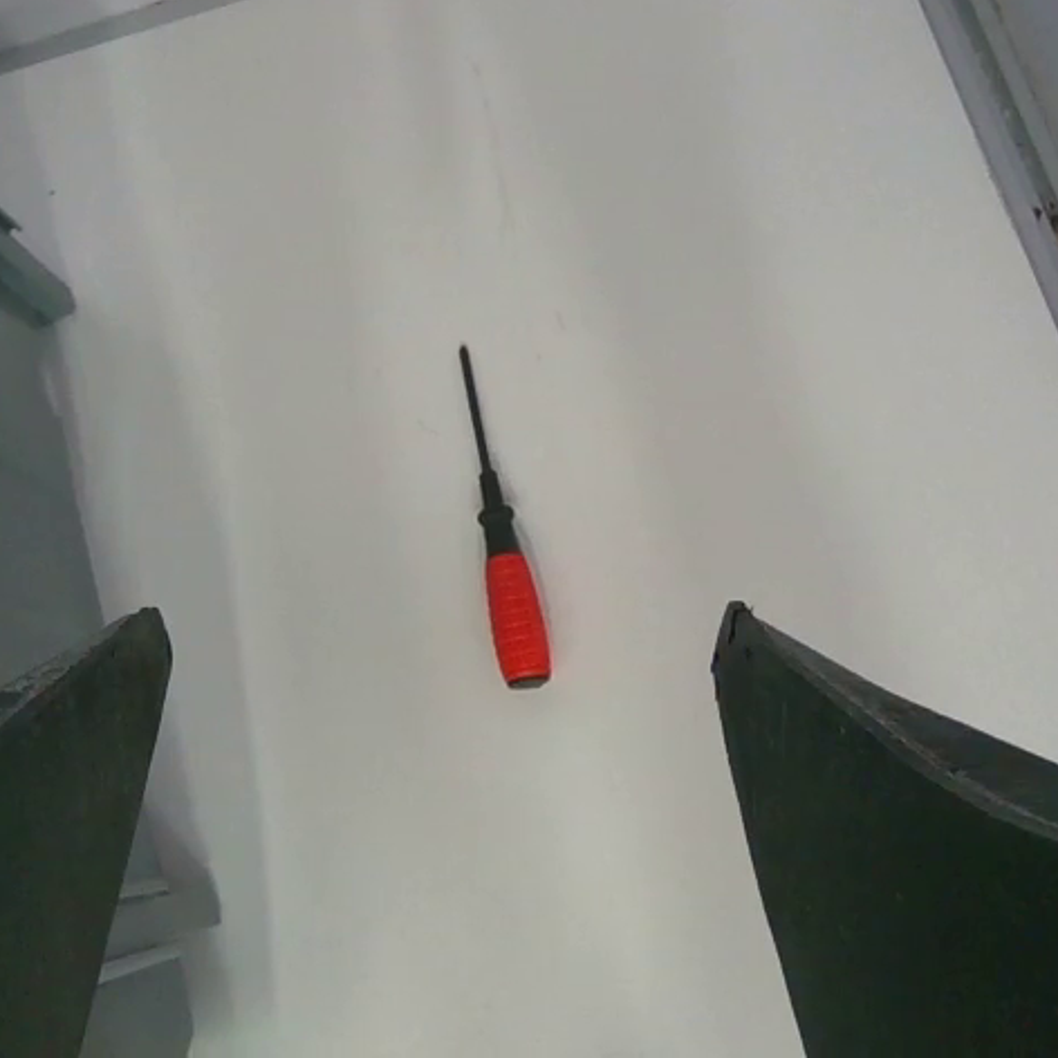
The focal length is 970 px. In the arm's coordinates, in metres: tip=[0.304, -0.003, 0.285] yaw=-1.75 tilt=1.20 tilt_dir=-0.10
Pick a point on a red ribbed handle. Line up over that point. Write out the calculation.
Red ribbed handle: pixel (516, 619)
Going straight down, the gripper lands at: (572, 750)
Gap right in the picture: about -0.020 m
Gap up in the picture: about 0.052 m
Picture right, in the arm's axes = (cos(yaw), sin(yaw)) = (cos(-1.75), sin(-1.75)) = (-0.178, -0.984)
Picture up, in the arm's axes = (-sin(yaw), cos(yaw)) = (0.984, -0.178)
Move = gap right * picture right + gap up * picture up = -0.020 * (-0.178, -0.984) + 0.052 * (0.984, -0.178) = (0.055, 0.010) m
Goal = tip + move = (0.304, -0.003) + (0.055, 0.010) = (0.359, 0.007) m
Distance to move = sqrt(0.055^2 + 0.010^2) = 0.056 m
Lined up already (within 0.02 m)? 0.056 >= 0.02, so no
